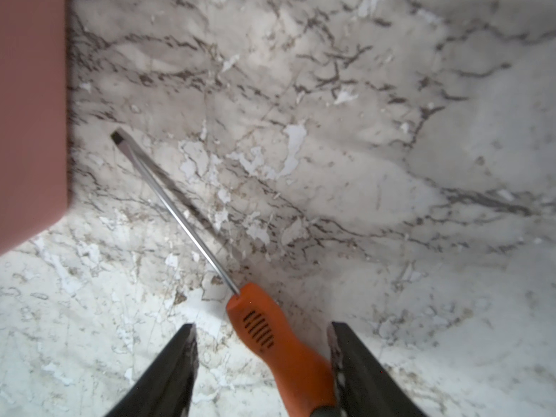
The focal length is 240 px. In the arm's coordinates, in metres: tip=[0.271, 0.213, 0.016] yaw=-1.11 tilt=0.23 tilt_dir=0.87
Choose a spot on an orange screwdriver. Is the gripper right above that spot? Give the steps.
Orange screwdriver: at (302, 372)
Where the gripper would land: (258, 340)
Error right in the picture ≈ 0.017 m
Error up in the picture ≈ -0.003 m
Picture right, in the arm's axes = (cos(yaw), sin(yaw)) = (cos(-1.11), sin(-1.11)) = (0.445, -0.896)
Picture up, in the arm's axes = (-sin(yaw), cos(yaw)) = (0.896, 0.445)
Move = error right · picture right + error up · picture up = 0.017 · (0.445, -0.896) + (-0.003) · (0.896, 0.445) = (0.005, -0.017) m
Goal = tip + move = (0.271, 0.213) + (0.005, -0.017) = (0.276, 0.196) m
Distance to move = √(0.005² + (-0.017)²) = 0.018 m
Lined up (within 0.02 m)? 0.018 < 0.02, so yes
